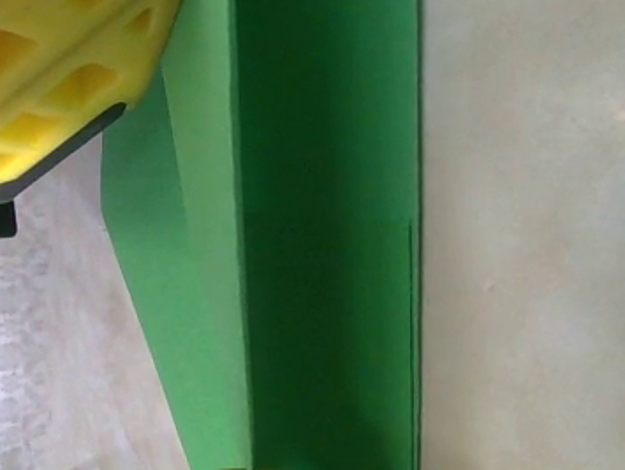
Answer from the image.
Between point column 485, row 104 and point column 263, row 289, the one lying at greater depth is point column 263, row 289.
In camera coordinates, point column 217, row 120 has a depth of 3.4 in.
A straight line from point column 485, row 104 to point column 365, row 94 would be 0.6 in long.
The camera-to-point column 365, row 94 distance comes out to 3.3 in.
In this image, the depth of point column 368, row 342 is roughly 3.4 in.
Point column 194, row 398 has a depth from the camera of 5.1 in.
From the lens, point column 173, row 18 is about 3.8 in away.
